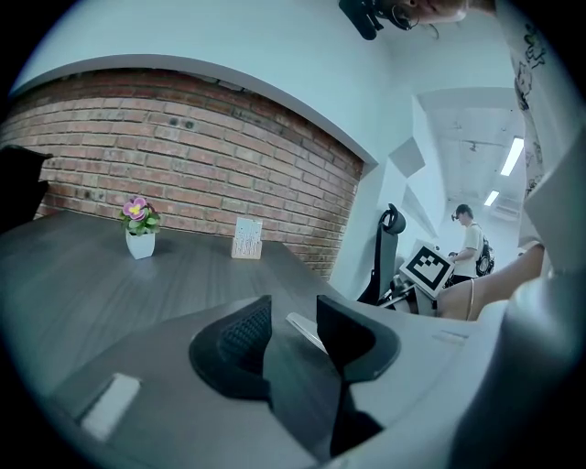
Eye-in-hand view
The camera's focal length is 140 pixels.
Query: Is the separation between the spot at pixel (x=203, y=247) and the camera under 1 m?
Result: yes
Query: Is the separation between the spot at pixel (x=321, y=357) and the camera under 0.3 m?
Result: yes
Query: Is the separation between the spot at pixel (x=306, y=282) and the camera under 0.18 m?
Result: no
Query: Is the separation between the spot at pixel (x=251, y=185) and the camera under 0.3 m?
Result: no
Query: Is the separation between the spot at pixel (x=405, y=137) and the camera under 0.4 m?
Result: no
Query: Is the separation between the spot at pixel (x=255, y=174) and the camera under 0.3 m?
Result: no
